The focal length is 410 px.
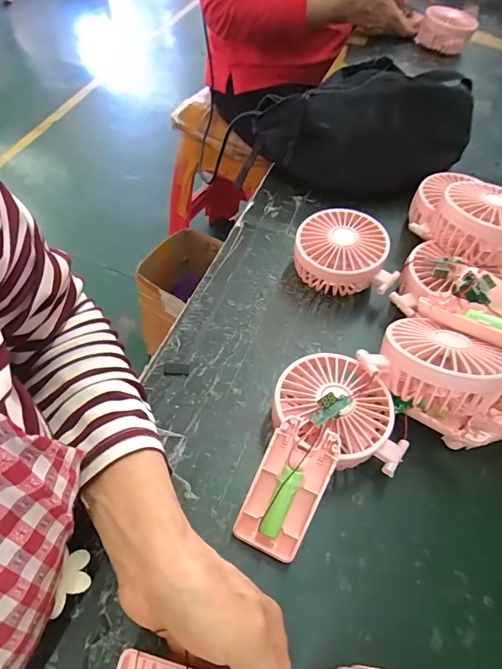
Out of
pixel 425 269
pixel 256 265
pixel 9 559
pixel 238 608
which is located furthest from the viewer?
pixel 256 265

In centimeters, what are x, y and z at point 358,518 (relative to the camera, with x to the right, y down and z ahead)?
(8.1, 13.9, 30.4)

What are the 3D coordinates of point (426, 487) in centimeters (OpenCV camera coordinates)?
(13.7, 12.2, 32.4)

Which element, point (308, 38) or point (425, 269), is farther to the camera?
point (308, 38)

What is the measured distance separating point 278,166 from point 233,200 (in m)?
0.915

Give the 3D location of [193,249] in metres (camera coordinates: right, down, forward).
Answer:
(-0.153, -0.214, 1.086)

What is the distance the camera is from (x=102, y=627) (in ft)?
0.792

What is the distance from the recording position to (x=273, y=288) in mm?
439

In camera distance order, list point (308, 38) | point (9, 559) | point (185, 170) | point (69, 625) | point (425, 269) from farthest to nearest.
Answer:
point (185, 170) > point (308, 38) > point (425, 269) > point (69, 625) > point (9, 559)

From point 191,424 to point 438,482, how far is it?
20.2 centimetres

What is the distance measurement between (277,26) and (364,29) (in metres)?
0.153

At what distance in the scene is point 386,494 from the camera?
0.318m

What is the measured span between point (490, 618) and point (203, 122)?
103.0cm

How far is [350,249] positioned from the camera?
41.6 centimetres

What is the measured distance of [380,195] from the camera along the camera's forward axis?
513mm

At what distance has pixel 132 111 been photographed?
6.437ft

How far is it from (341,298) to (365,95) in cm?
24.3

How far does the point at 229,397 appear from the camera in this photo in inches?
13.99

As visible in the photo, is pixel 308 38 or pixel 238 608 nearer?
pixel 238 608

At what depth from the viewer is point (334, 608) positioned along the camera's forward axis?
10.34 inches

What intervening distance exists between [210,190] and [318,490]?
129.4 centimetres

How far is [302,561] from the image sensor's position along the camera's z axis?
0.279 m

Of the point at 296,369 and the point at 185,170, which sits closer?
the point at 296,369
